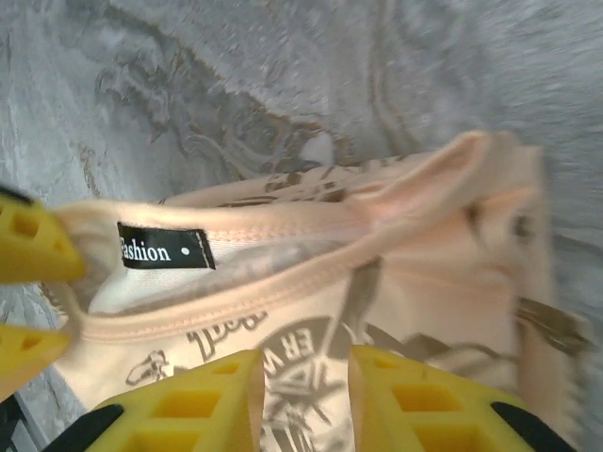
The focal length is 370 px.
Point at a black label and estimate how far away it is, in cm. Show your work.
Pixel: (167, 247)
Edge pixels: (165, 229), (165, 269)
Size in pixels = 269 − 229 = 40 px
Real size ≈ 1.6 cm
Depth = focal length × real size / size in pixels = 370 × 1.6 / 40 = 14.8 cm
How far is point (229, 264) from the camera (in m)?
0.140
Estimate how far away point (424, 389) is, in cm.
7.1
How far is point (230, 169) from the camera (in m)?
0.217
